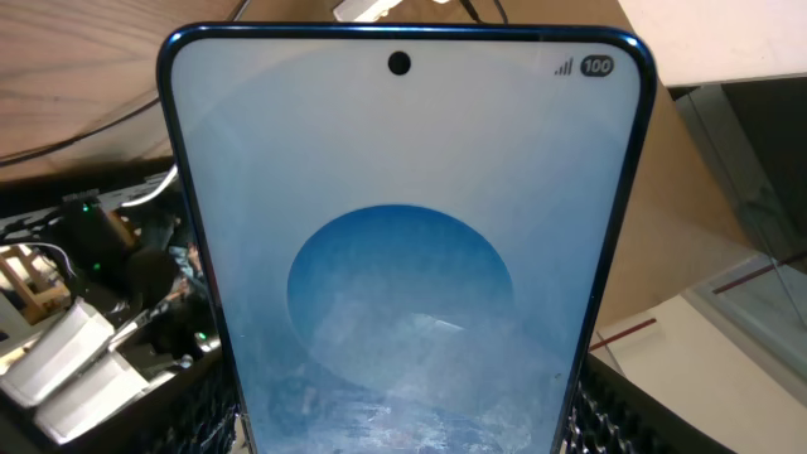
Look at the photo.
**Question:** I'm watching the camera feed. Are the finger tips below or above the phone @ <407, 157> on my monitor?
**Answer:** below

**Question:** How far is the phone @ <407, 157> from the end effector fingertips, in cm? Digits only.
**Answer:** 5.3

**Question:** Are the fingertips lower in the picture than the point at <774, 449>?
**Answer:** no

